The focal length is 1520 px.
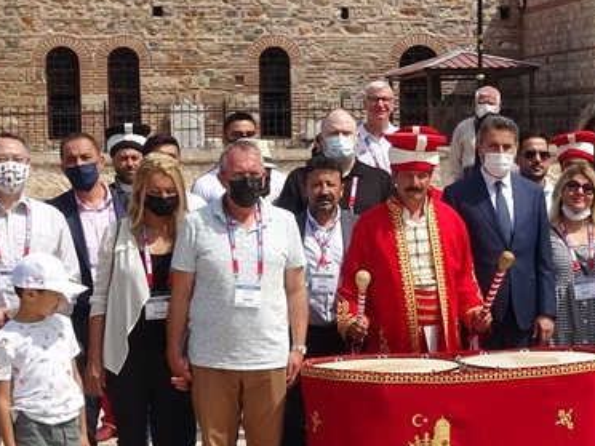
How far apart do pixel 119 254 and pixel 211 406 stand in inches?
30.6

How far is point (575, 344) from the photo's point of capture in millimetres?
7830

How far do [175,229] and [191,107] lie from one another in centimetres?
2025

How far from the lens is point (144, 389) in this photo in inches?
274

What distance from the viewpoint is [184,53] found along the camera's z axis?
29170mm

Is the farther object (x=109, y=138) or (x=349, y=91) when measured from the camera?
(x=349, y=91)

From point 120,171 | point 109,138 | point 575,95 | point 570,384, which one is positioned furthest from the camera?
point 575,95

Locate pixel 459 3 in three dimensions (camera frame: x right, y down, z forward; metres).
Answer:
(3.13, -4.22, 29.07)

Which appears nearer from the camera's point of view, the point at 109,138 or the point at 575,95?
the point at 109,138

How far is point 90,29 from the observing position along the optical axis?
2916 cm

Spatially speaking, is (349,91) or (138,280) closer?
(138,280)

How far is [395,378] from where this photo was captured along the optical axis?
6299 mm

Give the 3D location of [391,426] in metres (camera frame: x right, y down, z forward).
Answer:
(0.39, 0.85, 6.33)

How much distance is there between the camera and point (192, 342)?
669cm

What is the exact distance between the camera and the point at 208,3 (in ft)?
95.6

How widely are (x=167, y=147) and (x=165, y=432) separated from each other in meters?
1.72

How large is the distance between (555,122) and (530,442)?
761 inches

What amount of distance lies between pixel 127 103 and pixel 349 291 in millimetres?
22504

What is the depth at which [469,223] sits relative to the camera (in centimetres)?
761

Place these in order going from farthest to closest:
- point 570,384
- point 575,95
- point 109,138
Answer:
point 575,95 > point 109,138 > point 570,384

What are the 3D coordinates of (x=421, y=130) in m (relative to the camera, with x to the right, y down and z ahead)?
(0.58, -0.44, 7.12)

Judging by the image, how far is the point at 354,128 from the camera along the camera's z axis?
8121mm

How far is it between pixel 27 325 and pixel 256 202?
1132 mm
